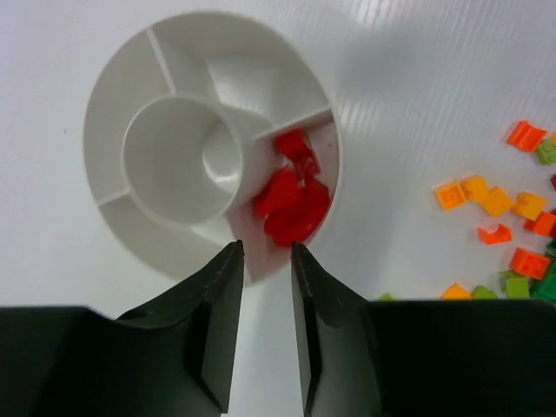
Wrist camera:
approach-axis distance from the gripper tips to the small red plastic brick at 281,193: 2.5 in
